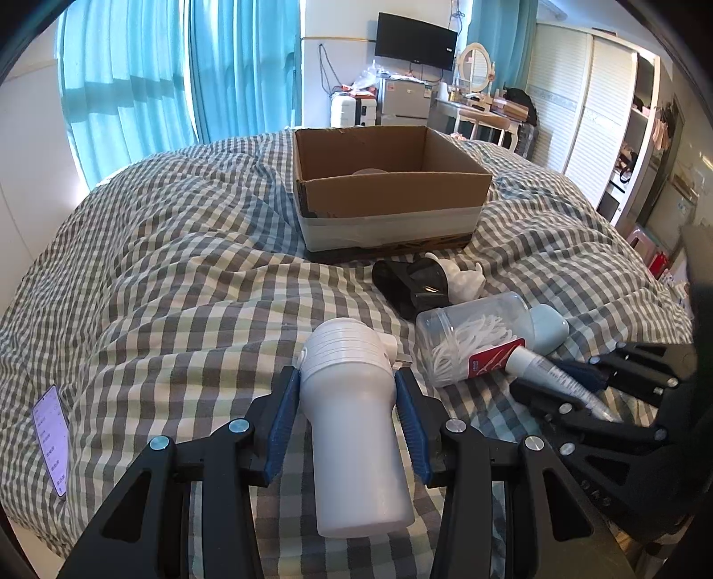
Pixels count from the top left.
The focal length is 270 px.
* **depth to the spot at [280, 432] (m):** 0.081
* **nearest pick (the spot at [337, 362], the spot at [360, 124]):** spot at [337, 362]
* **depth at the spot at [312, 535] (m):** 0.085
